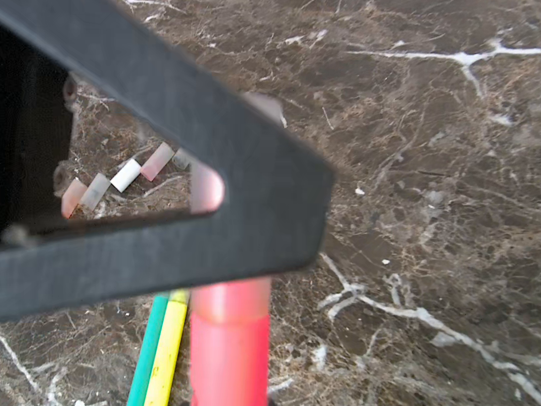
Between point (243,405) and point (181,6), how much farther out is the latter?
15.6 inches
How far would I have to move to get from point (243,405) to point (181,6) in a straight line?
19.7 inches
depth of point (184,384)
8.9 inches
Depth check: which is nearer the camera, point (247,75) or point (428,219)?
point (428,219)
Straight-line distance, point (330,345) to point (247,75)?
10.5 inches
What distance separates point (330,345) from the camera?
8.8 inches
